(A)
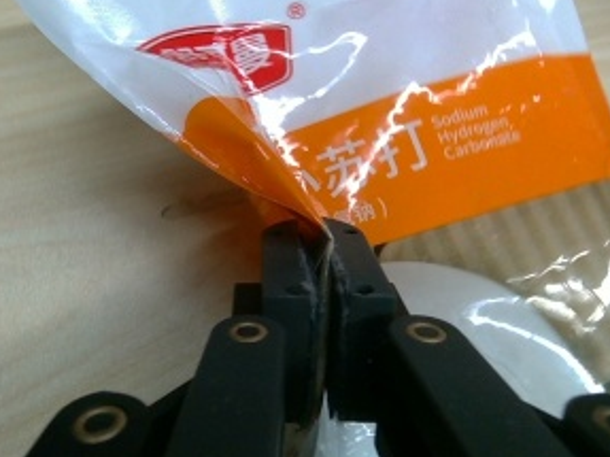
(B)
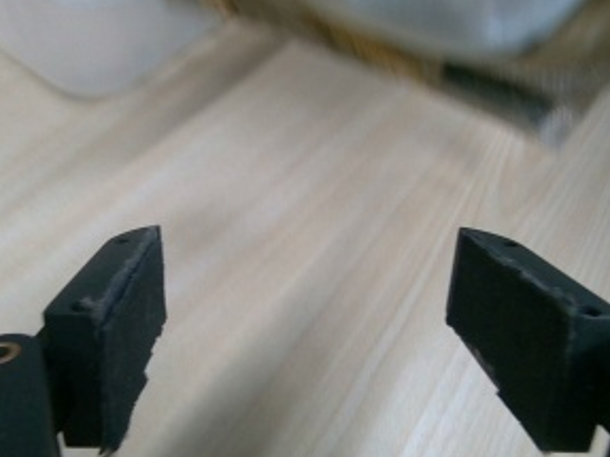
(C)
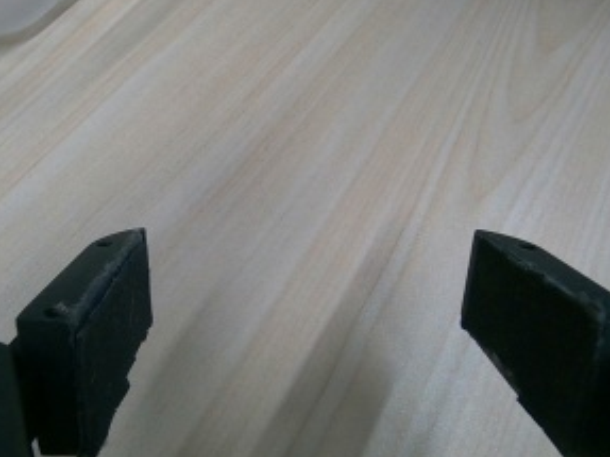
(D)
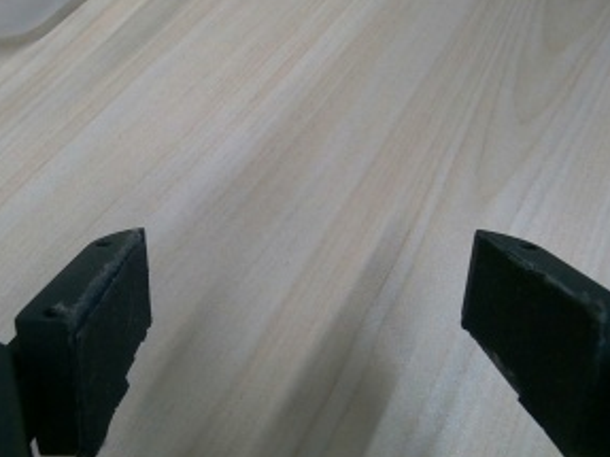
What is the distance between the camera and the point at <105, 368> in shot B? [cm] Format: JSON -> {"result_cm": 6.5}
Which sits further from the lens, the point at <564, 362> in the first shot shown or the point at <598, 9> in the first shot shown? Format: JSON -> {"result": "point at <598, 9> in the first shot shown"}
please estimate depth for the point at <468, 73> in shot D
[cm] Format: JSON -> {"result_cm": 18.1}
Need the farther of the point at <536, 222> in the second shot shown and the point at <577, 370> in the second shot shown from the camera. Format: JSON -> {"result": "point at <536, 222> in the second shot shown"}
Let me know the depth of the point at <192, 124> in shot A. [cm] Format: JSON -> {"result_cm": 9.2}
